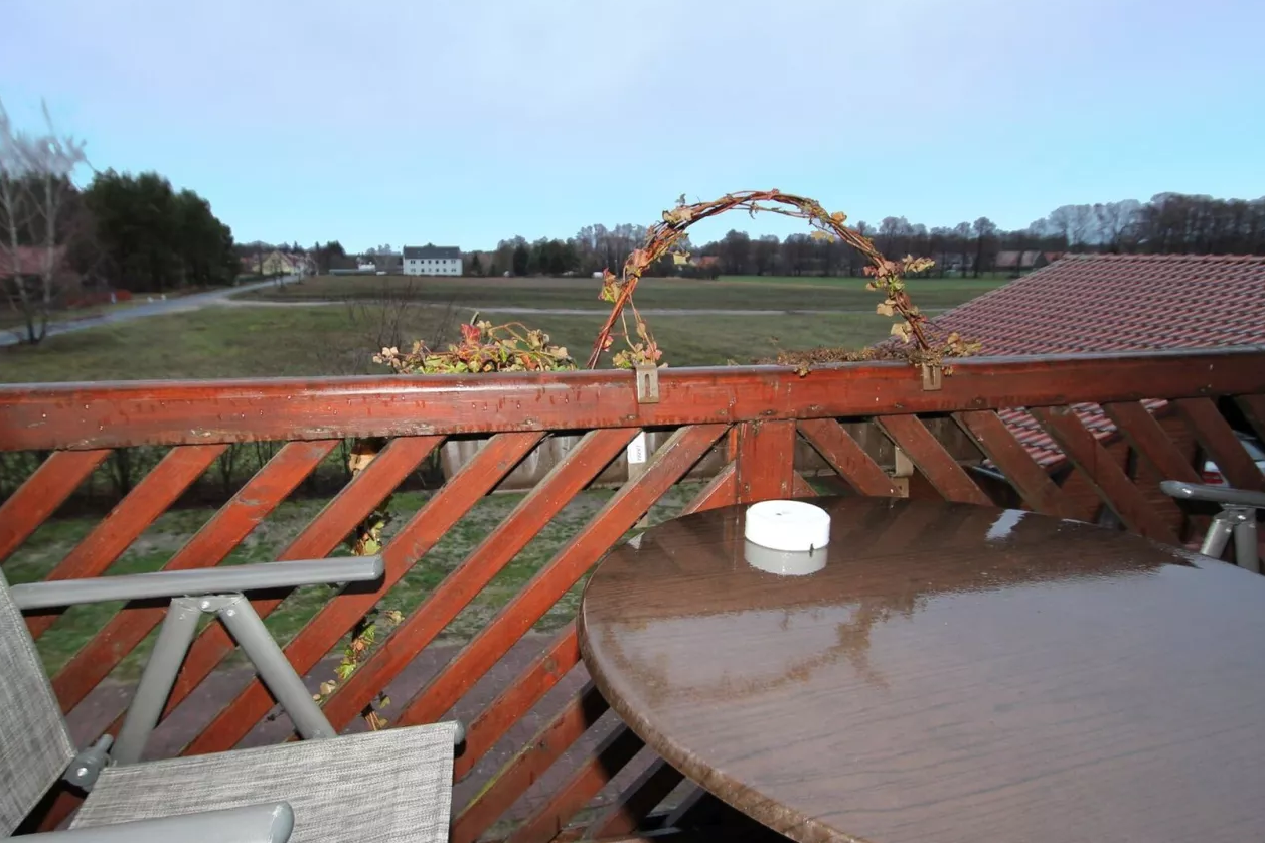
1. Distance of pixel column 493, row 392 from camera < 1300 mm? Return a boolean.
True
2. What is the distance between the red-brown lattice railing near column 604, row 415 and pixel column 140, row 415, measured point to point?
505 mm.
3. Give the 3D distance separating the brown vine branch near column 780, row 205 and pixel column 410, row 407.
526 mm.
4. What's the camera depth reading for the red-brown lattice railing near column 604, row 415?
1032 mm.
